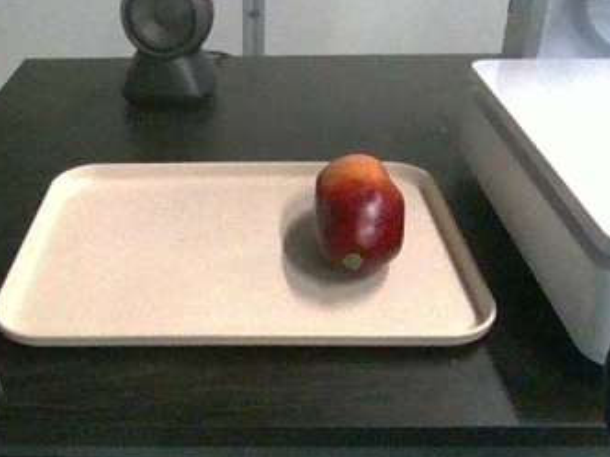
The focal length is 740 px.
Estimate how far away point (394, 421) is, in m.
0.378
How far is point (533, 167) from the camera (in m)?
0.455
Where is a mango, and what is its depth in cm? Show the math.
Position in the image: (361, 211)
Edges: (315, 214), (405, 214)
Size in pixels = 405 − 315 = 90 px
Real size ≈ 5.7 cm
Distance from the camera = focal length × real size ÷ size in pixels = 740 × 5.7 ÷ 90 = 46.9 cm
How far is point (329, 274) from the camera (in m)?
0.487
